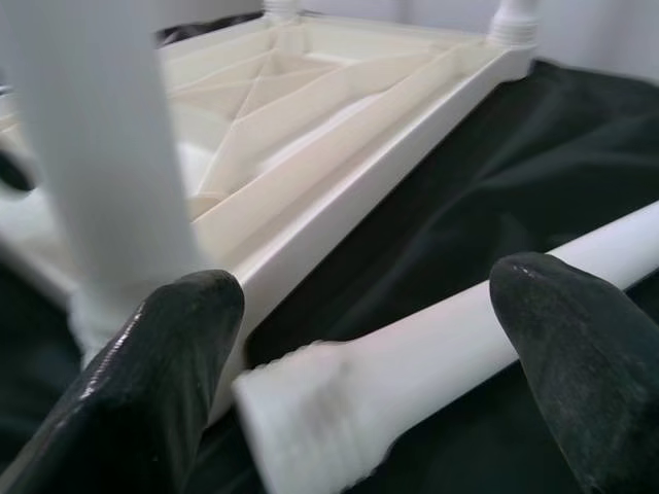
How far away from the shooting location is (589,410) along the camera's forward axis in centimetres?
6.7

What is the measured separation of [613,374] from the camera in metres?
0.06

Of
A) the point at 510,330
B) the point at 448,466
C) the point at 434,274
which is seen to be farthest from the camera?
the point at 434,274

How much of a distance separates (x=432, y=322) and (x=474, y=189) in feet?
0.43

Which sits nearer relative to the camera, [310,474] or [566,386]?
[566,386]

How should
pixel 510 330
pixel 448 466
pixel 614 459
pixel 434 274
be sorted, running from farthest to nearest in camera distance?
pixel 434 274 > pixel 448 466 > pixel 510 330 > pixel 614 459

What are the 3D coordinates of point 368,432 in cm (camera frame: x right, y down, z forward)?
(1.1, 5.6, 12.0)

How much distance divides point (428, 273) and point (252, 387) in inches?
4.26

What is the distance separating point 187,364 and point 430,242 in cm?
17.2

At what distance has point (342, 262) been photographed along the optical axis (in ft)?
0.69

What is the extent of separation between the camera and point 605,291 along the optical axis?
7.0 cm

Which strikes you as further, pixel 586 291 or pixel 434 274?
pixel 434 274

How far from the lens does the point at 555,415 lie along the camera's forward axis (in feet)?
0.25

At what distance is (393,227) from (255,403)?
13.7cm

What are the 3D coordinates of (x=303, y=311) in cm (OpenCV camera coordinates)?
(-1.2, 3.2, 18.6)

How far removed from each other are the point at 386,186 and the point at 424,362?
13.1 centimetres

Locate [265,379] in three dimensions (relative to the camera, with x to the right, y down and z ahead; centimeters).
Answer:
(-2.0, 4.2, 12.6)

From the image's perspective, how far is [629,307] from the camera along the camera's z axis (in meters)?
0.07

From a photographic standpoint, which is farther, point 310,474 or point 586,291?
point 310,474

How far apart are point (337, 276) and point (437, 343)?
0.07 meters

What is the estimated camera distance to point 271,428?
0.12 meters

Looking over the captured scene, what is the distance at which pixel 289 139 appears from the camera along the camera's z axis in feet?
0.98

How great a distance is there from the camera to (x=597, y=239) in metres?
0.18
